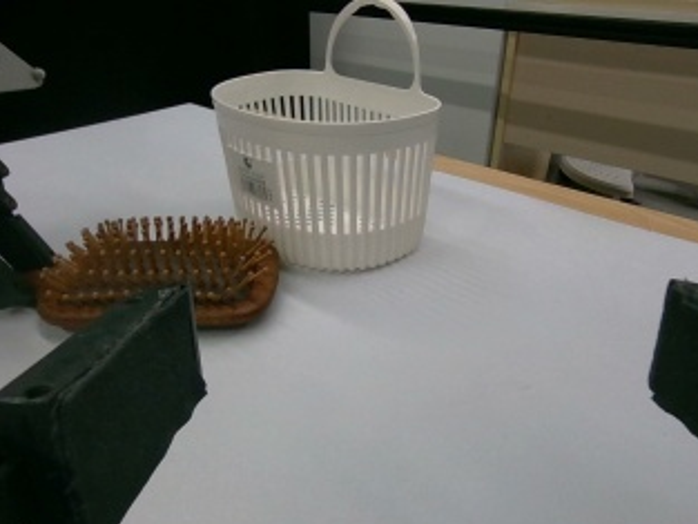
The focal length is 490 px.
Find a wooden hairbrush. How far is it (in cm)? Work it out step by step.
Position in the image: (141, 253)
Opposite edges: (40, 274), (277, 270)
Span in pixels = √((277 − 40)² + (274 − 270)²) = 237 px
True span ≈ 13.4 cm
Depth = focal length × true span ÷ span in pixels = 490 × 13.4 ÷ 237 = 27.7 cm
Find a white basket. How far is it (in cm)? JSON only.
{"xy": [326, 134], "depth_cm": 26.2}
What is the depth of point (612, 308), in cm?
29.1
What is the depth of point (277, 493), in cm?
18.3
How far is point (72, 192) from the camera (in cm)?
41.8
